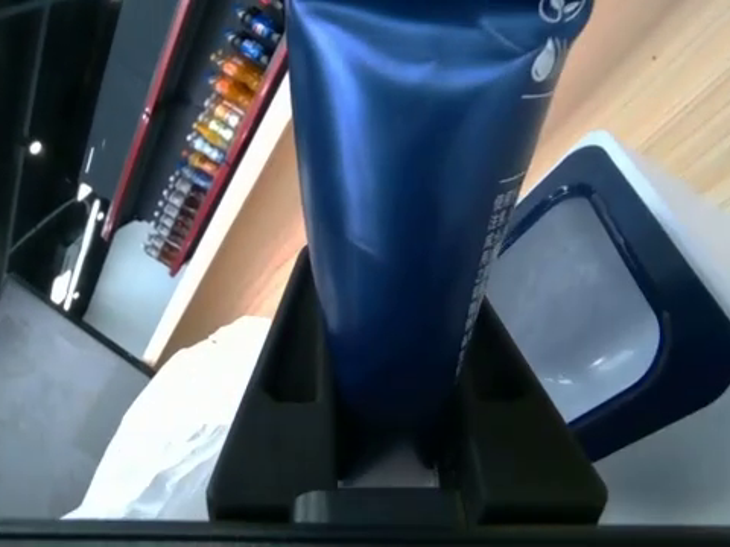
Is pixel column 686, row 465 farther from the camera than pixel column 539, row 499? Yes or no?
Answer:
yes
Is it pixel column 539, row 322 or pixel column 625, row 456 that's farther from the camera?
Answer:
pixel column 539, row 322
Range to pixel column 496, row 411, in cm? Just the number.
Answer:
7.8
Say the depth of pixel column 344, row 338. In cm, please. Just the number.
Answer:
7.5
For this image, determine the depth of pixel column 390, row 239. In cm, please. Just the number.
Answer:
6.1
